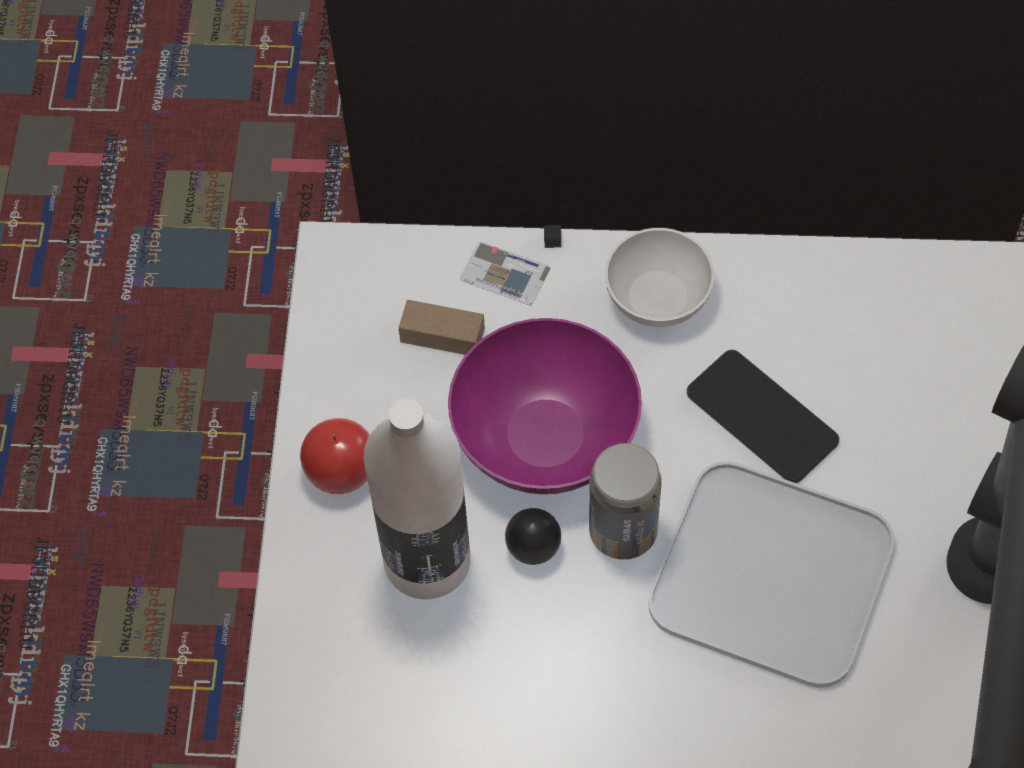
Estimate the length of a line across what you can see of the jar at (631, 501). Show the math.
Actual size ~ 6.7 cm
Edges: (589, 498), (659, 504)
Size in pixels = sqrt((659 - 589)**2 + (504 - 498)**2) = 70 px
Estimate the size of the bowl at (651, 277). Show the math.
Actual size ~ 11.4 cm
Edges: (605, 277), (713, 277)
Size in pixels = 713 - 605 = 108 px
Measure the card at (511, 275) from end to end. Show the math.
Actual size ~ 8.5 cm
Edges: (469, 260), (541, 286)
Size in pixels = sqrt((541 - 469)**2 + (286 - 260)**2) = 77 px
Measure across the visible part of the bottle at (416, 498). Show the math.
Actual size ~ 8.5 cm
Edges: (372, 504), (463, 493)
Size in pixels = sqrt((463 - 372)**2 + (504 - 493)**2) = 92 px
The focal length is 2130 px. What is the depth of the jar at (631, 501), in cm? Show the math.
Depth = focal length * actual size / size in pixels = 2130 * 6.7 / 70 = 203.9 cm
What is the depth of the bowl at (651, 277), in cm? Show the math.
Depth = focal length * actual size / size in pixels = 2130 * 11.4 / 108 = 224.8 cm
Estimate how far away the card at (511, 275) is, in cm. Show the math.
Depth = focal length * actual size / size in pixels = 2130 * 8.5 / 77 = 235.1 cm
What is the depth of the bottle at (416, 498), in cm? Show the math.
Depth = focal length * actual size / size in pixels = 2130 * 8.5 / 92 = 196.8 cm
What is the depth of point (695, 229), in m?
2.960
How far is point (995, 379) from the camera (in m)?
2.231
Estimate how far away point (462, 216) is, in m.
2.961
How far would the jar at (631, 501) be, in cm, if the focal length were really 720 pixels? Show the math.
Depth = focal length * actual size / size in pixels = 720 * 6.7 / 70 = 68.9 cm
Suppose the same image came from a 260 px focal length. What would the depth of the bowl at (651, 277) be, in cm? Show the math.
Depth = focal length * actual size / size in pixels = 260 * 11.4 / 108 = 27.4 cm
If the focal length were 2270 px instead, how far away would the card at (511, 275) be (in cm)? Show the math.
Depth = focal length * actual size / size in pixels = 2270 * 8.5 / 77 = 250.6 cm
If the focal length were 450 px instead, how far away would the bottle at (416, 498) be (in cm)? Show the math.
Depth = focal length * actual size / size in pixels = 450 * 8.5 / 92 = 41.6 cm
